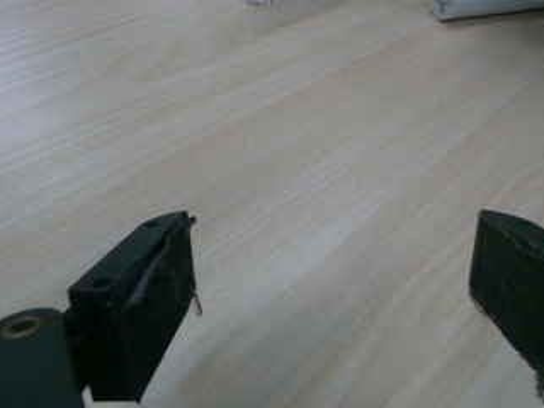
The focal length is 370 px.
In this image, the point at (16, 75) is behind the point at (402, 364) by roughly 6.9 cm.
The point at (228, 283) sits 13.5 cm from the camera.
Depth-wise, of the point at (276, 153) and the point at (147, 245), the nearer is the point at (147, 245).
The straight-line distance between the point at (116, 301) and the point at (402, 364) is 9.9 cm.
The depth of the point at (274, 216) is 15.4 cm.
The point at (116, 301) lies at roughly 6.3 cm from the camera.
